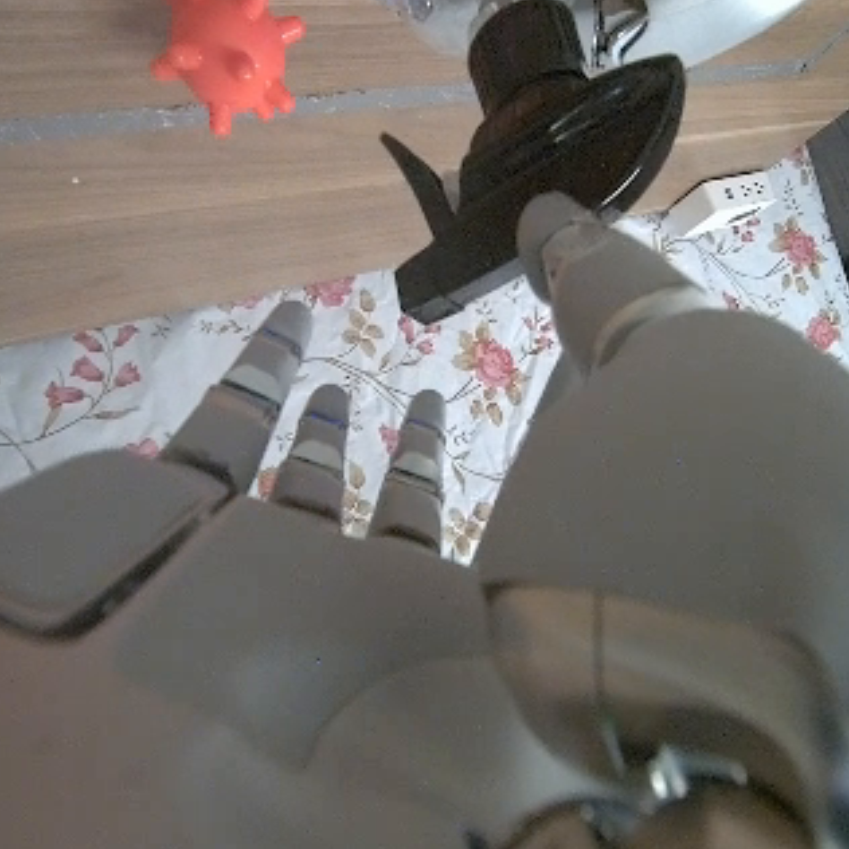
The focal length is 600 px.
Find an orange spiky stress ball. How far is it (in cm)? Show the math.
Pixel: (221, 55)
Edges: (188, 84), (267, 4)
Size in pixels = √((267 − 188)² + (84 − 4)²) = 112 px
Physical size ≈ 4.8 cm
Distance = focal length × physical size / size in pixels = 600 × 4.8 / 112 = 25.7 cm
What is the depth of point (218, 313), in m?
0.600
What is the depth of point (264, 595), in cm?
6.1
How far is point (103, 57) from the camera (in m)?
0.294
